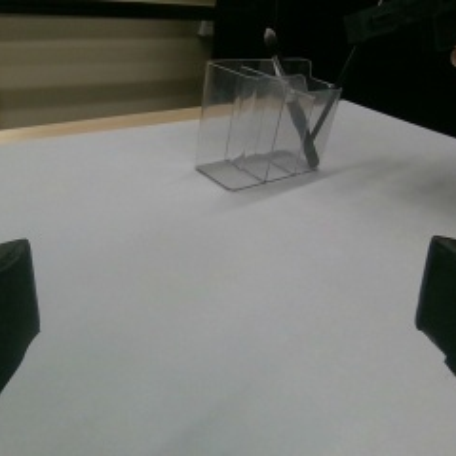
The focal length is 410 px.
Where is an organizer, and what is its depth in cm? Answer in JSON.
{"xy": [268, 109], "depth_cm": 34.3}
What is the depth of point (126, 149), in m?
0.426
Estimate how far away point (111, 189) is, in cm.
35.2
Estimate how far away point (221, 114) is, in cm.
35.6
